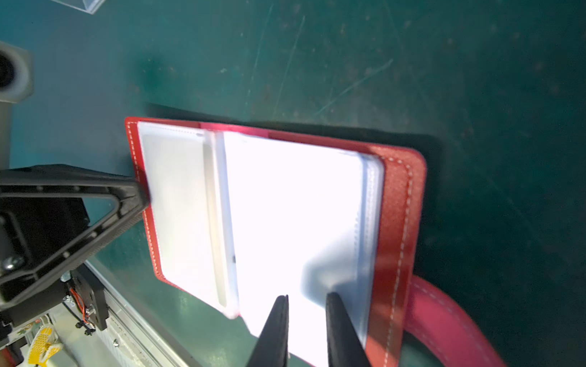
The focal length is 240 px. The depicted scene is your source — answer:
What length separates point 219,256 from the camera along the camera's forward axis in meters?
0.127

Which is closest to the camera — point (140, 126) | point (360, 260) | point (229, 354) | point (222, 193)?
point (360, 260)

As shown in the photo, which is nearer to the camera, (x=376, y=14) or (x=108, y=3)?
(x=376, y=14)

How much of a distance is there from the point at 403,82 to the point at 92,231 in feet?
0.571

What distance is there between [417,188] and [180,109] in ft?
0.399

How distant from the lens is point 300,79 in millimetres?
89

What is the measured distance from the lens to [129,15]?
0.138 meters

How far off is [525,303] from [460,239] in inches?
0.88

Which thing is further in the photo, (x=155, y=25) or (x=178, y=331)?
(x=178, y=331)

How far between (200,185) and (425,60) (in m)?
0.107

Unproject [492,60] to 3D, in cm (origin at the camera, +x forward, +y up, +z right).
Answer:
(5.8, 2.9, 5.0)

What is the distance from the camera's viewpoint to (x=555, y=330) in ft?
0.212

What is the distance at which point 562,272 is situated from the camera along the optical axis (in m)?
0.061

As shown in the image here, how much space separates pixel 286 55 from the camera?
0.293ft

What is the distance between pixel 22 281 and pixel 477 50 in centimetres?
22.4

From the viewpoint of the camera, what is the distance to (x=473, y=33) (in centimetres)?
5.9

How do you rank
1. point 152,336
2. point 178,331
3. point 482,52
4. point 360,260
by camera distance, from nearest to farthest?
point 482,52 → point 360,260 → point 178,331 → point 152,336

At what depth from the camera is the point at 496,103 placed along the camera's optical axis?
6.0cm

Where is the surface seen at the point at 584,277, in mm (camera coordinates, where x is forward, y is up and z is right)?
(59, -22, 73)

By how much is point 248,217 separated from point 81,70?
188 mm

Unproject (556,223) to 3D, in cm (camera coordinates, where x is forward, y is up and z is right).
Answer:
(5.9, -1.0, 6.7)

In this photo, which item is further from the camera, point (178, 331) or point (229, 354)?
point (178, 331)

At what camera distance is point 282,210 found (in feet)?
0.321
